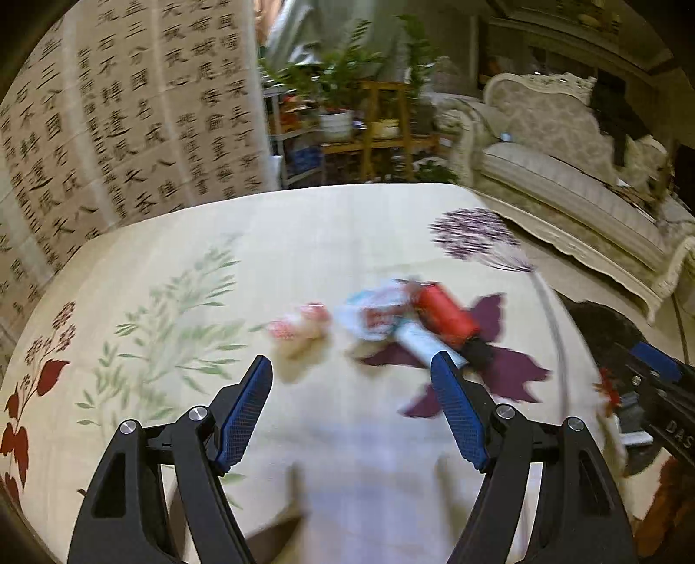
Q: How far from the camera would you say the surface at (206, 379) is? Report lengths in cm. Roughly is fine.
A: 16
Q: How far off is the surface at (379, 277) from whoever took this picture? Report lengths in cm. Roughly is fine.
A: 23
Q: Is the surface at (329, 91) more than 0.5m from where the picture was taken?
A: yes
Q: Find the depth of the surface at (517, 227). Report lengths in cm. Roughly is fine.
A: 140
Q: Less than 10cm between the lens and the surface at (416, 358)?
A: no
